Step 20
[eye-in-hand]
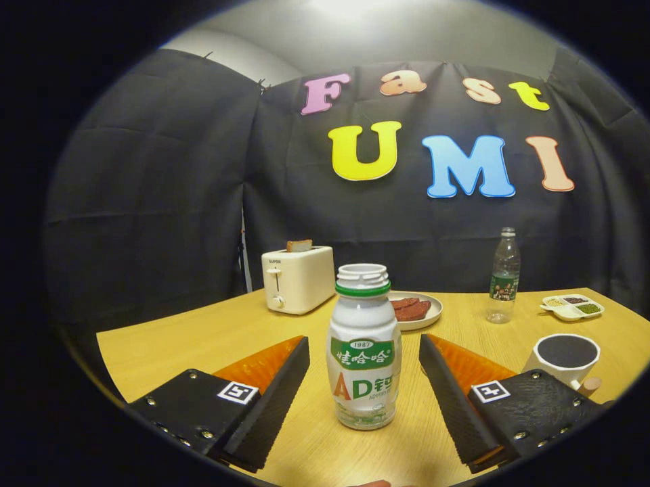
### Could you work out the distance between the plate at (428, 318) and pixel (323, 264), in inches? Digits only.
11.8

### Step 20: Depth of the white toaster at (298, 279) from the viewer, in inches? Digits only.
18.5

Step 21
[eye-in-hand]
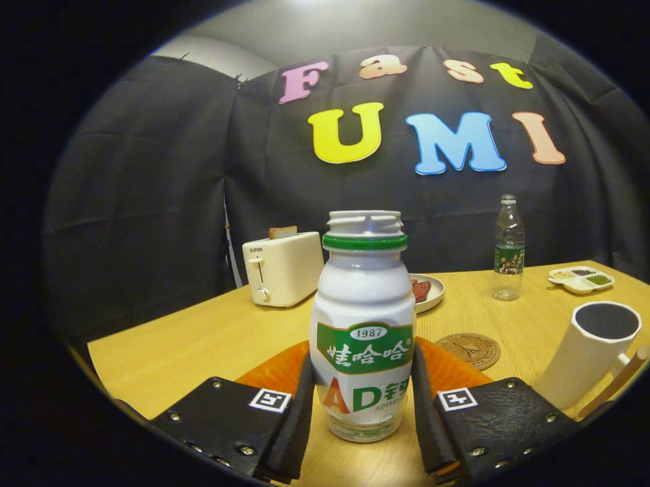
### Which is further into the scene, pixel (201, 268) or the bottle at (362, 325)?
pixel (201, 268)

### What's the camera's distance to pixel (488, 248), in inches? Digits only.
23.1

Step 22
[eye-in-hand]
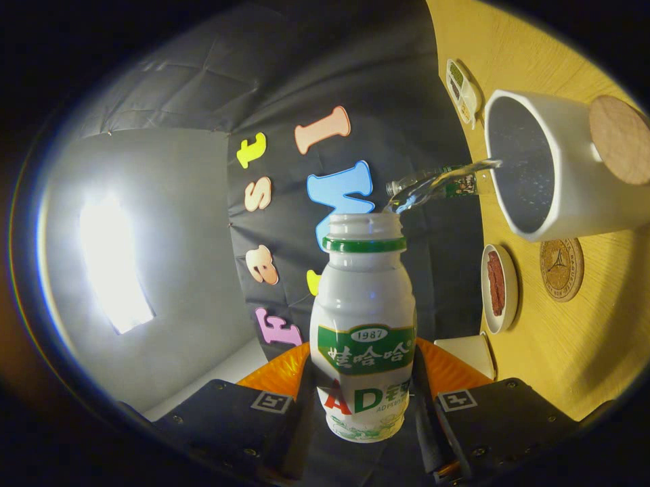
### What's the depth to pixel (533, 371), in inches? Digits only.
5.3

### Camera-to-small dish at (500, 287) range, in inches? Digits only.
11.2

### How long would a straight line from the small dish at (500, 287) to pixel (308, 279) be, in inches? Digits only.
30.7

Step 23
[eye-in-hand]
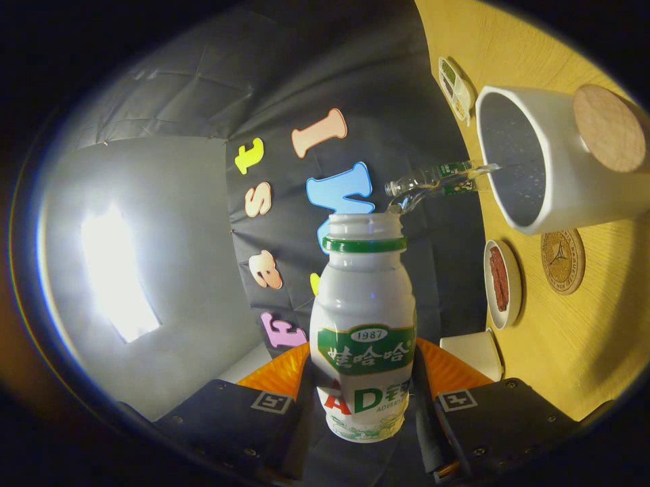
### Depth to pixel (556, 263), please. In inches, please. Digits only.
5.3

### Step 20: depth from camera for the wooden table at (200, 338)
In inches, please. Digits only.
13.5

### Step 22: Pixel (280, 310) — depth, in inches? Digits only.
43.5

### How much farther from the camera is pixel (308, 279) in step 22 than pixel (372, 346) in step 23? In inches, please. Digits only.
34.8

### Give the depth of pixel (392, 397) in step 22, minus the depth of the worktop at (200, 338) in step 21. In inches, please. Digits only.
-8.7

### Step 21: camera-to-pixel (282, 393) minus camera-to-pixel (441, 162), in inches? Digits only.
-22.1

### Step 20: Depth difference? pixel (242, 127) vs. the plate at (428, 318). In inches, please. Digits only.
19.1

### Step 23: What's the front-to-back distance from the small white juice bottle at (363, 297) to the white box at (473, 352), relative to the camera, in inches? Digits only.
10.4

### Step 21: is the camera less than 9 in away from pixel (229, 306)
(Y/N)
N

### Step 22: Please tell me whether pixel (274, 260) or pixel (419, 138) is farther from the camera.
pixel (274, 260)

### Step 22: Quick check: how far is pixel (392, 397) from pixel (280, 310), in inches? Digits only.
43.2

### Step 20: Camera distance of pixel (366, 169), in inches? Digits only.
31.0

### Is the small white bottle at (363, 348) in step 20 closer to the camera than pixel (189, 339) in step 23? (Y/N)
Y

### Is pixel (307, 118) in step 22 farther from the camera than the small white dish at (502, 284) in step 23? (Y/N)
Y

